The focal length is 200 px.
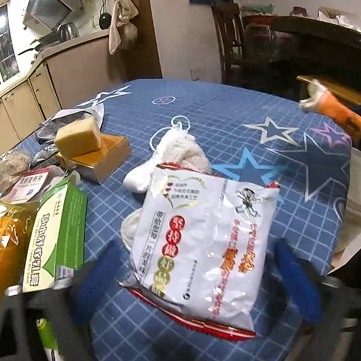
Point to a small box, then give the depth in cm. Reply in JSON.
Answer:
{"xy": [105, 158], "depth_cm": 18.8}

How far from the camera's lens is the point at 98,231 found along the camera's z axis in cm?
14.7

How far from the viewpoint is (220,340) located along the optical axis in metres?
0.078

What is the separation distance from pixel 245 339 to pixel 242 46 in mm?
1983

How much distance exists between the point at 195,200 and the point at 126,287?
0.070 metres

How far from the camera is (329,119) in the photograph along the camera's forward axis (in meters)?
0.235

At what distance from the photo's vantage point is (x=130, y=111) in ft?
1.070

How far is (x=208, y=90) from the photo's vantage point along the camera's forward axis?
35.4 cm

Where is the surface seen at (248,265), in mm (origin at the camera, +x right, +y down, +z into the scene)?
(32, 40, 84)

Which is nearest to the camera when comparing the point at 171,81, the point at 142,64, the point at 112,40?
the point at 171,81

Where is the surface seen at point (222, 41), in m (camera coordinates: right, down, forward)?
(0.315, -1.135, 1.289)

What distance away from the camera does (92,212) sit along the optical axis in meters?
0.163

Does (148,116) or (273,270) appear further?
(148,116)

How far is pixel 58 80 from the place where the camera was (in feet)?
2.916

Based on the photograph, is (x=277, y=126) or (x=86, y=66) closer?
(x=277, y=126)

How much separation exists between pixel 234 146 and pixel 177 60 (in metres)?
1.189

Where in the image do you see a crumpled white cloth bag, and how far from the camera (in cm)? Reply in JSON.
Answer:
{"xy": [176, 154], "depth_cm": 13.8}

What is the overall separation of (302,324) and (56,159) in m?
0.303

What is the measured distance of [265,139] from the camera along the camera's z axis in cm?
20.6
